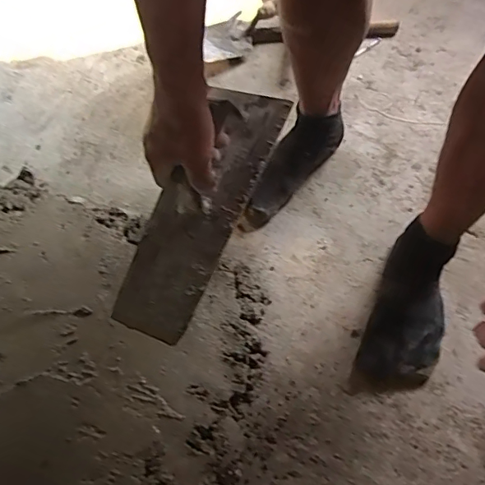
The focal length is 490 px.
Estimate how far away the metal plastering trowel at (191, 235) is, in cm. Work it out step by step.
Edge pixels: (253, 93), (141, 331)
Actual size: about 28.3 cm
Size in pixels = sqrt((253 - 141)^2 + (331 - 93)^2) = 263 px
Depth = focal length * actual size / size in pixels = 490 * 28.3 / 263 = 52.7 cm
